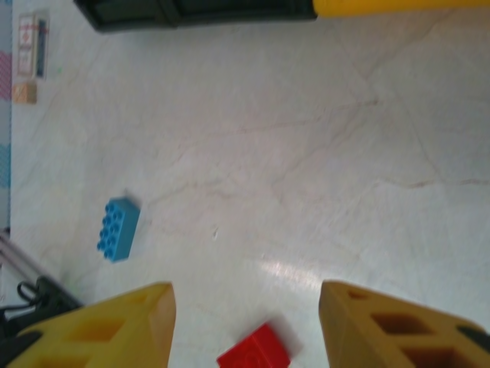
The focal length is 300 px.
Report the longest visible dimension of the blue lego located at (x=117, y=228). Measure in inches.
Roughly 2.8 inches.
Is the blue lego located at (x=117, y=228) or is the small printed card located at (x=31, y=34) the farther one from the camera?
The small printed card.
